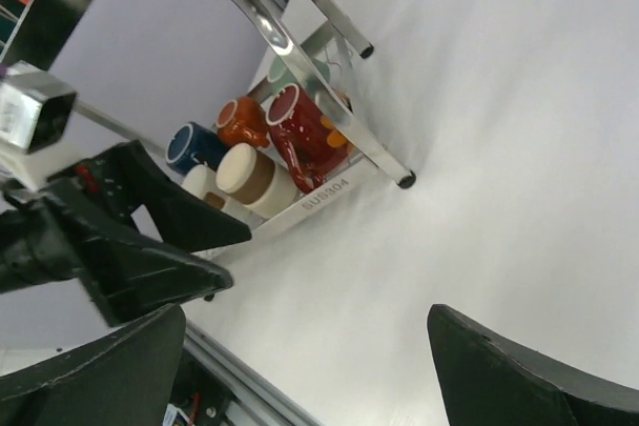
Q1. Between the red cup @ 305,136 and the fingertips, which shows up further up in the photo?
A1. The red cup @ 305,136 is further up in the photo.

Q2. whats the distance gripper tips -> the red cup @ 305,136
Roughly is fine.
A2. Distance is 36 cm.

